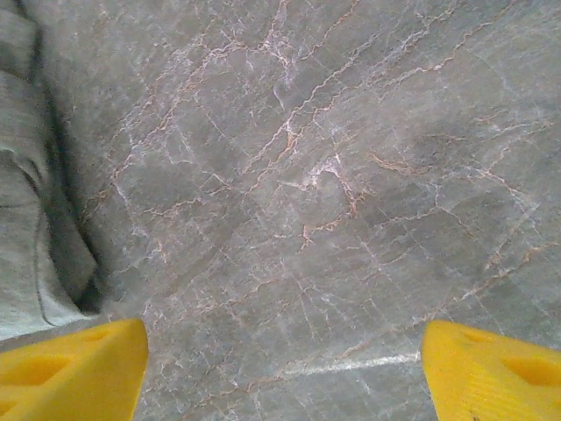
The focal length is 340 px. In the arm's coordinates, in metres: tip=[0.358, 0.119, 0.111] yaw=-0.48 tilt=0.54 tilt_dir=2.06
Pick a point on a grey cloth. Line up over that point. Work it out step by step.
Grey cloth: pixel (47, 265)
Where the gripper would land: (365, 249)
Gap right in the picture: about -0.198 m
Gap up in the picture: about -0.024 m
Picture right, in the arm's axes = (cos(yaw), sin(yaw)) = (cos(-0.48), sin(-0.48)) = (0.887, -0.462)
Picture up, in the arm's axes = (-sin(yaw), cos(yaw)) = (0.462, 0.887)
Move = gap right * picture right + gap up * picture up = -0.198 * (0.887, -0.462) + (-0.024) * (0.462, 0.887) = (-0.187, 0.070) m
New position = tip + move = (0.358, 0.119) + (-0.187, 0.070) = (0.171, 0.189) m
Distance to move = sqrt((-0.187)^2 + 0.070^2) = 0.200 m
Lined up already (within 0.02 m)? 0.200 >= 0.02, so no
